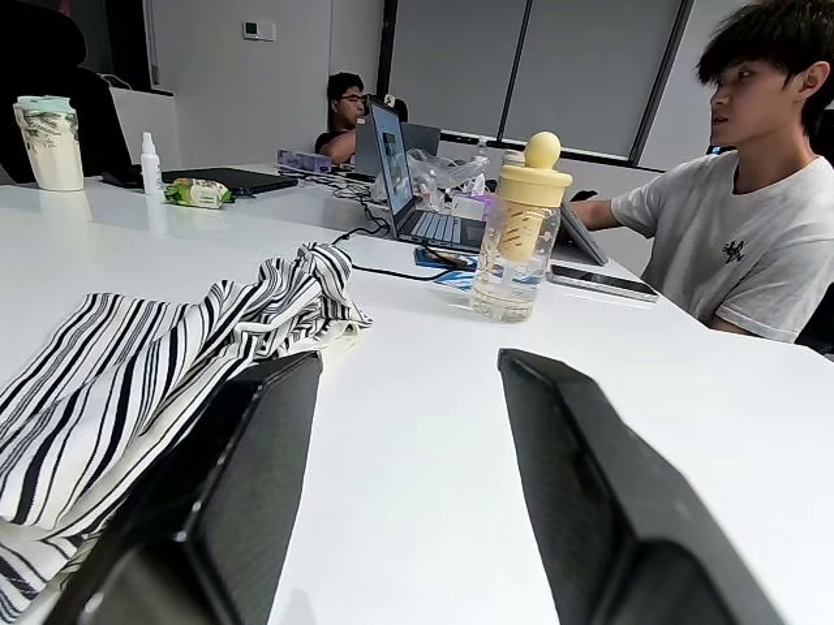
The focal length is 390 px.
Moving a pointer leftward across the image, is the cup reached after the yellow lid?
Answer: yes
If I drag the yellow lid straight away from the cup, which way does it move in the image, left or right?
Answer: right
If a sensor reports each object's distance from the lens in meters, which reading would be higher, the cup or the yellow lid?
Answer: the cup
